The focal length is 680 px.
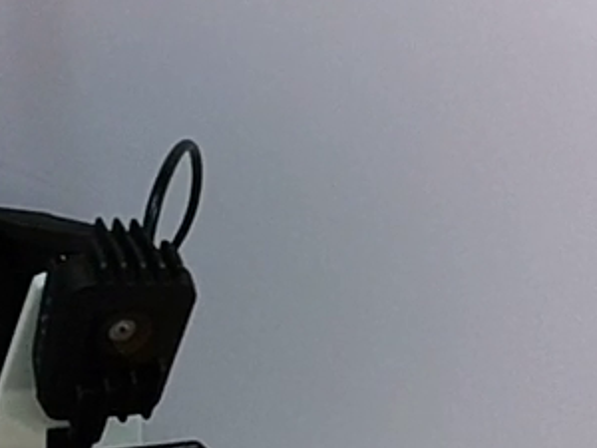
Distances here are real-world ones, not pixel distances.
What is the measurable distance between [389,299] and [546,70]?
0.244m

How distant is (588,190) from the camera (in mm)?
579

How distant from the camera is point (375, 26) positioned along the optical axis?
0.540m

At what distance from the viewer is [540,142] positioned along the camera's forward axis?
1.863ft

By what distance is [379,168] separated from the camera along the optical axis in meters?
0.565

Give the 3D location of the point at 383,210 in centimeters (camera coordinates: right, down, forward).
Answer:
(7.1, -1.2, 57.3)

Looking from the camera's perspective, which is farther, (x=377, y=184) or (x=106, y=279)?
(x=377, y=184)

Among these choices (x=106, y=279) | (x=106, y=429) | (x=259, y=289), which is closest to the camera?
(x=106, y=279)

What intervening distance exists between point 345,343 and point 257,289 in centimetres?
9.3

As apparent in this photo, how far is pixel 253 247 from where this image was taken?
57.5 cm

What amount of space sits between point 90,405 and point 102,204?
0.408 meters

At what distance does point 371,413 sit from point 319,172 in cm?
22.9

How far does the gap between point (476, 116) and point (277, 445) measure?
0.349m

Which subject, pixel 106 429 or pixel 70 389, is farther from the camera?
pixel 106 429

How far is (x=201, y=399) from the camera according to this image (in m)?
0.601

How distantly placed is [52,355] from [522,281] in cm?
50.7

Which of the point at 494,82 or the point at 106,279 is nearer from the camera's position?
the point at 106,279

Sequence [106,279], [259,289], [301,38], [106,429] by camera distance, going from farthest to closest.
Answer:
[259,289], [301,38], [106,429], [106,279]

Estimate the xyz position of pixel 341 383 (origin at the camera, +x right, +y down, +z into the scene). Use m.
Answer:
(0.040, 0.144, 0.605)

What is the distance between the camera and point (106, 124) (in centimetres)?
54.5

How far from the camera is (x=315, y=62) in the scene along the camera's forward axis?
0.544 metres

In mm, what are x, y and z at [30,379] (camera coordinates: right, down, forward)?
(-80, 45, 187)

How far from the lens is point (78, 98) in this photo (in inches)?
21.23
